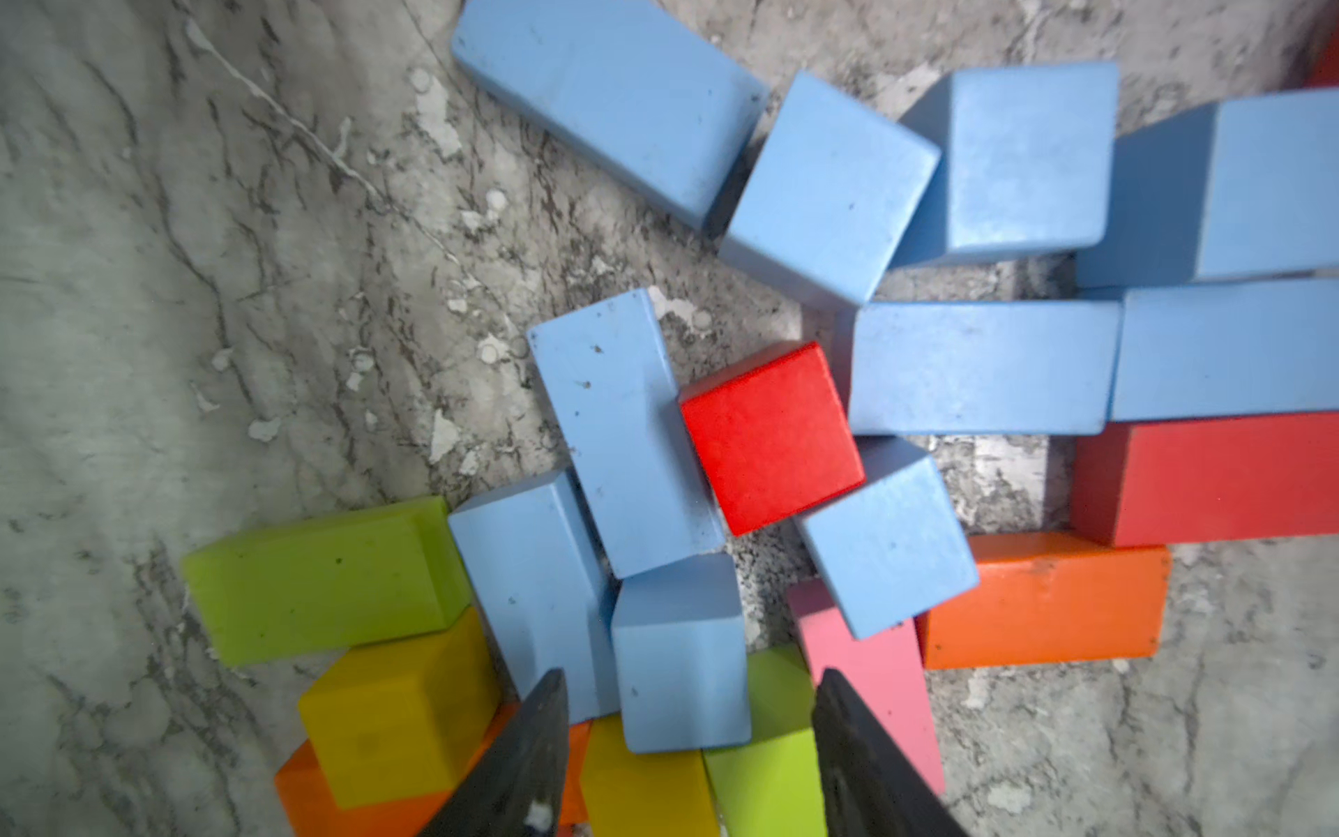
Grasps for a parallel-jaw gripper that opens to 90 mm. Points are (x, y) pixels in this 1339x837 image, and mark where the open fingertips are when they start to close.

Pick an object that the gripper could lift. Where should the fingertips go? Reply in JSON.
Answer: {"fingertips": [[870, 361], [879, 50]]}

